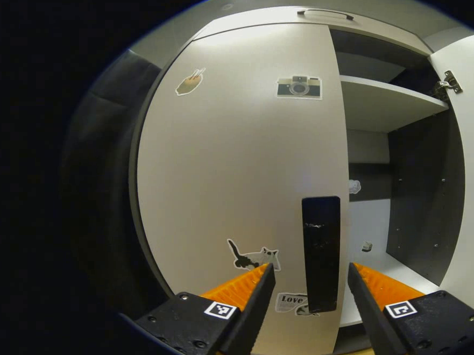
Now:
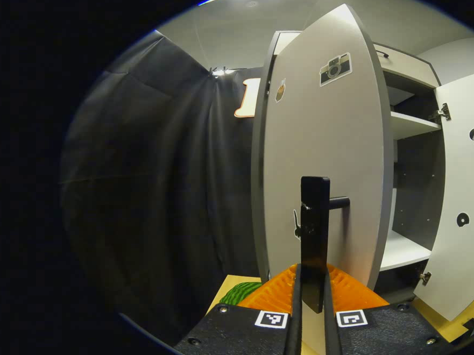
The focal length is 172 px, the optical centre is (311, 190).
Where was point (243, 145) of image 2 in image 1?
hidden
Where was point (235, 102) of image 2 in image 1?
hidden
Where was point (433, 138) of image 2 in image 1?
[437, 124]
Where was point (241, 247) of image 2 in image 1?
hidden
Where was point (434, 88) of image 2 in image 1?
[427, 55]
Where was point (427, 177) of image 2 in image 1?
[434, 182]
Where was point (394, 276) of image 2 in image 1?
hidden
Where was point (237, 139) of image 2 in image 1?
hidden
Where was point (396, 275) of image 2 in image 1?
hidden
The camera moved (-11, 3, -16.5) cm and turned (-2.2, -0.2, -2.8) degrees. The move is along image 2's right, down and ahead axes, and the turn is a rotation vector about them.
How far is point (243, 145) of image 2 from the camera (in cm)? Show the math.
Same point in image 1: hidden, so can't triangulate
Depth ≈ 78.1 cm
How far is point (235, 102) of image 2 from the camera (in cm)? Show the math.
Same point in image 1: hidden, so can't triangulate
Depth ≈ 76.3 cm
